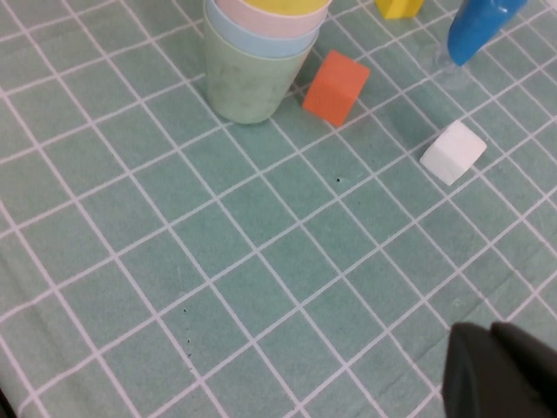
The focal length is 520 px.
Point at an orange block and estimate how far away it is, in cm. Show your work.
Pixel: (337, 87)
Edge pixels: (320, 117), (350, 59)
Apparent span = sqrt((350 - 320)**2 + (117 - 59)**2) = 65 px
Actual span ~ 5.0 cm
Depth = focal length * actual span / apparent span = 520 * 5.0 / 65 = 40.0 cm
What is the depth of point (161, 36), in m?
0.425
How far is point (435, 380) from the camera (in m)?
0.361
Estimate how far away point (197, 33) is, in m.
0.434
